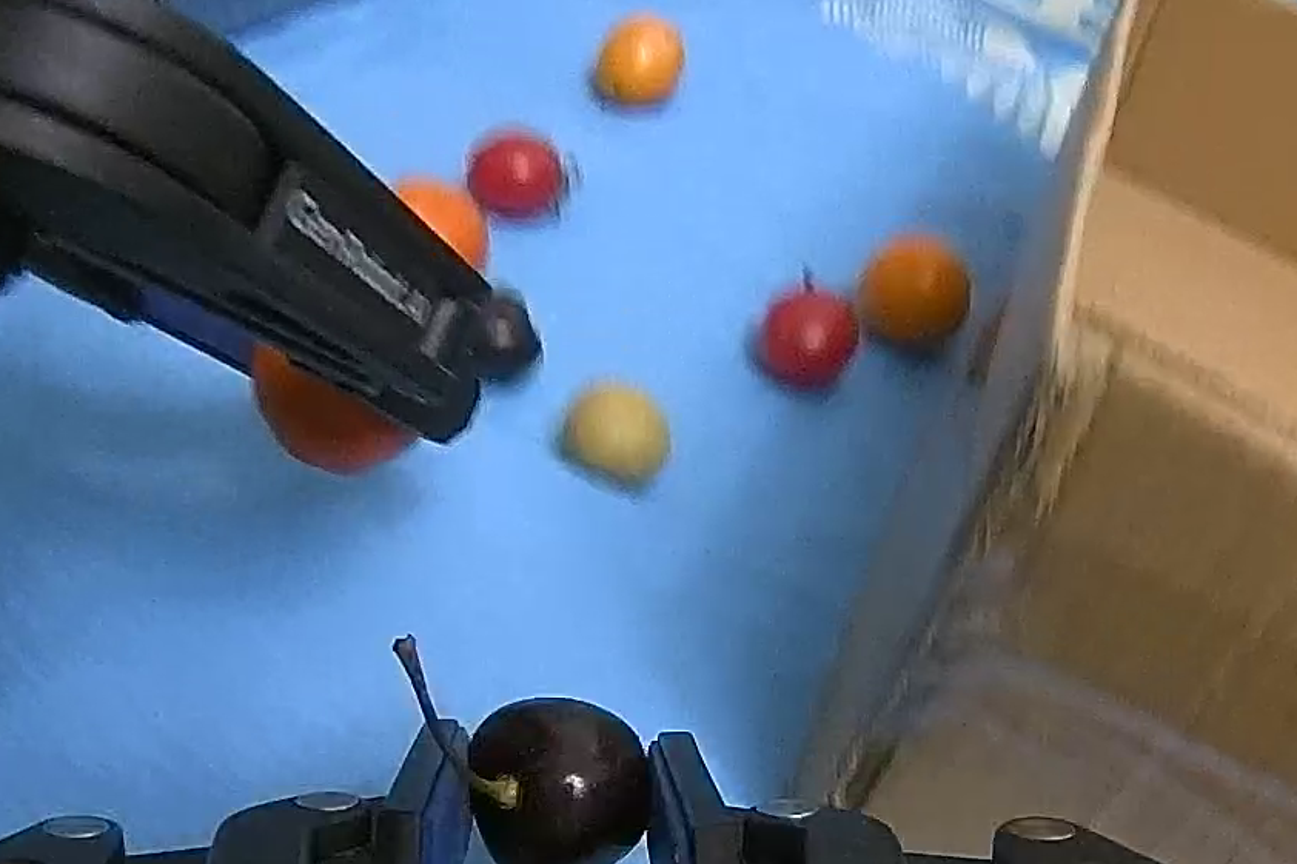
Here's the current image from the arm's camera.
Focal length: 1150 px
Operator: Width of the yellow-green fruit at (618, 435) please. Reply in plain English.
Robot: I'd put it at 2.9 cm.
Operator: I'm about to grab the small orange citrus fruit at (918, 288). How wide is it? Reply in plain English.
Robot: Looks like 3.7 cm.
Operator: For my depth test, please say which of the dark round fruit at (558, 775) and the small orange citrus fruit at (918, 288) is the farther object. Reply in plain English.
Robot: The small orange citrus fruit, by depth.
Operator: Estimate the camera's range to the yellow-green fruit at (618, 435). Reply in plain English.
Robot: Somewhere near 29.0 cm.
